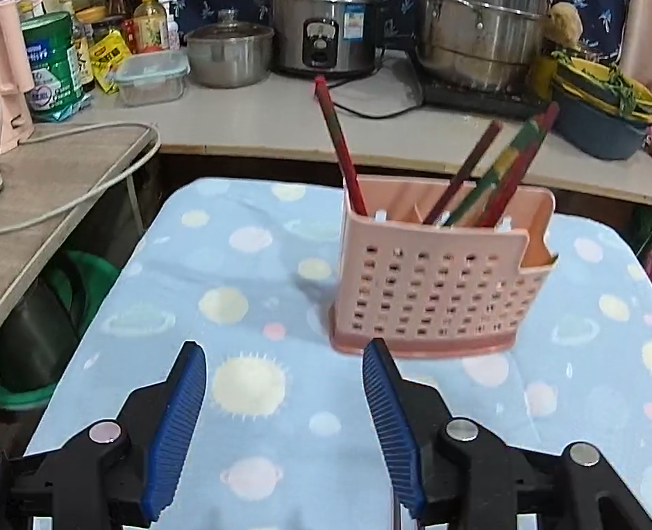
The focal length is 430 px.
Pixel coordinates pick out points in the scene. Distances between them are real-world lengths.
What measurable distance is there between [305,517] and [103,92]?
904 mm

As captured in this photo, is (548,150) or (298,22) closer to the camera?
(548,150)

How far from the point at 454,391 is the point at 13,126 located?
2.347 ft

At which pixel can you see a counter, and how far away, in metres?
(253,119), 0.679 metres

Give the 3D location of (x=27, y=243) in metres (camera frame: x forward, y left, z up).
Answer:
(0.372, 0.314, 0.018)

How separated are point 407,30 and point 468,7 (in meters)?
0.418

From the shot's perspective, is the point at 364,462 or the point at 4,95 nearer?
the point at 364,462

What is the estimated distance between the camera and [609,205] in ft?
2.435

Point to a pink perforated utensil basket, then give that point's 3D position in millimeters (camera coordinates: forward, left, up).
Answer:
(441,274), at (317, -88, -7)

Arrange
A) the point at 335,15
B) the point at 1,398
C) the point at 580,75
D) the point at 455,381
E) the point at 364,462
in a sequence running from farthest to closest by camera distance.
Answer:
the point at 335,15 > the point at 580,75 > the point at 1,398 > the point at 455,381 > the point at 364,462

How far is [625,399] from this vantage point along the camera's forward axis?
340mm

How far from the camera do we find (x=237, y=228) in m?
0.494

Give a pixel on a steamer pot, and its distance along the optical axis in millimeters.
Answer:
(487, 3), 612 millimeters

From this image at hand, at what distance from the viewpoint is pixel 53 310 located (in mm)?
554

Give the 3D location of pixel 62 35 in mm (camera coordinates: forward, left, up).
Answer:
(586, 472, 415)

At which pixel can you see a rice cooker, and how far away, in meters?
(322,23), 0.743 meters

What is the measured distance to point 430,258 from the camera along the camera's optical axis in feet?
0.996

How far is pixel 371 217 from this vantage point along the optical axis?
348 mm

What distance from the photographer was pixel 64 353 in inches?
23.05

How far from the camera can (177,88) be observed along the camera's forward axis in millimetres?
727

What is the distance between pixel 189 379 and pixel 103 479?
0.041 metres

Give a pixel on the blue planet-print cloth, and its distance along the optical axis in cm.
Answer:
[261,260], 45.5 cm
